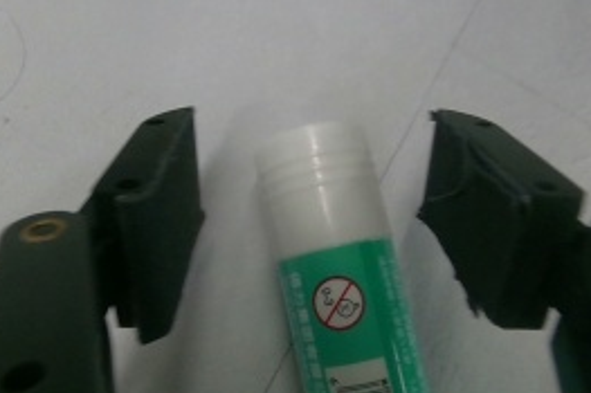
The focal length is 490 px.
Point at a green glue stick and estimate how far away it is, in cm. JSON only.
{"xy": [344, 299], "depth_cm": 9.2}
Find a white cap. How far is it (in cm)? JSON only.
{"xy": [315, 165], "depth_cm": 9.8}
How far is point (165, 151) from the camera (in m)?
0.09
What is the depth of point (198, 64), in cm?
12.6
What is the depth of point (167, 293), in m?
0.09
